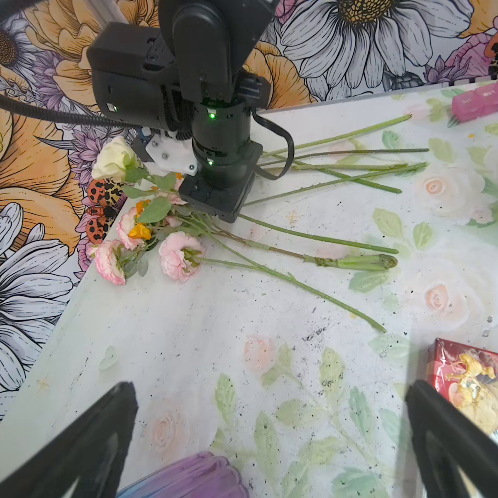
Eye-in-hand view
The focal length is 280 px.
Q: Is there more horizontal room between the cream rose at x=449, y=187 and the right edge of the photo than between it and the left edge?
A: No
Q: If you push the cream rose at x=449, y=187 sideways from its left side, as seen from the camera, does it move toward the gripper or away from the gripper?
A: Away from the gripper
